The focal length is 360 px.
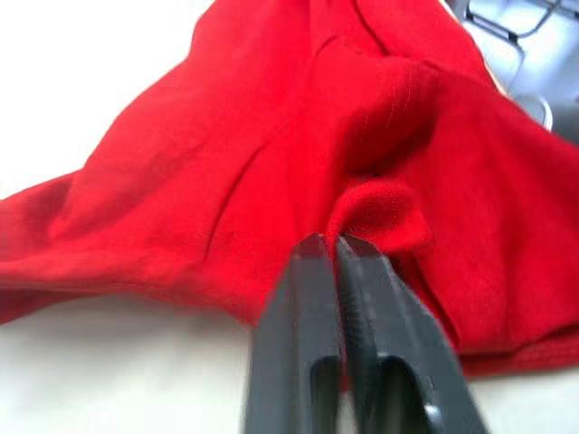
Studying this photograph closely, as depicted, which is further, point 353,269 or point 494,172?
point 494,172

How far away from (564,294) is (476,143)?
58 millimetres

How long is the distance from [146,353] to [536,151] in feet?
0.486

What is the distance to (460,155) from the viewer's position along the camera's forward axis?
0.414 feet

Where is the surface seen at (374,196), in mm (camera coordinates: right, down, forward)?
(24, -5, 100)

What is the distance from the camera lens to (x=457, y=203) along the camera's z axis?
115 mm

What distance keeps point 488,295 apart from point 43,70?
0.269m

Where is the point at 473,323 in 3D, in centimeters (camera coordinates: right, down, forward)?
(5.0, 2.9, 9.3)

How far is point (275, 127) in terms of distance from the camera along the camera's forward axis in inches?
5.96

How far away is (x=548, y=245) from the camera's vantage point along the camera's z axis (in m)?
0.108

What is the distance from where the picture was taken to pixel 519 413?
0.099 metres

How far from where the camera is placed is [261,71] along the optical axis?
170 mm

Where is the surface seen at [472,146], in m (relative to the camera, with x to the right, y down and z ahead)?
(0.068, -0.025, 0.128)

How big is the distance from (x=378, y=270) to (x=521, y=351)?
0.202 ft

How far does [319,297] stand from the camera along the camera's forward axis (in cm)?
6.5

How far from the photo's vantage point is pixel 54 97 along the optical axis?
204mm

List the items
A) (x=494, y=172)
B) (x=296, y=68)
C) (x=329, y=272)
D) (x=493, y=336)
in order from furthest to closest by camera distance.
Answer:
(x=296, y=68) > (x=494, y=172) > (x=493, y=336) > (x=329, y=272)

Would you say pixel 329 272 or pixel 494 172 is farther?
pixel 494 172

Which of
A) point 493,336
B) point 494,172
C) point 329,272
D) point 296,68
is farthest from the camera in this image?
point 296,68

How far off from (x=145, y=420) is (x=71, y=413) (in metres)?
0.023

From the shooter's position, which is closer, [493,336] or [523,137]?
[493,336]

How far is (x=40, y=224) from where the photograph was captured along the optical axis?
11.5 centimetres

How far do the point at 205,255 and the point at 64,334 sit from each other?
56mm
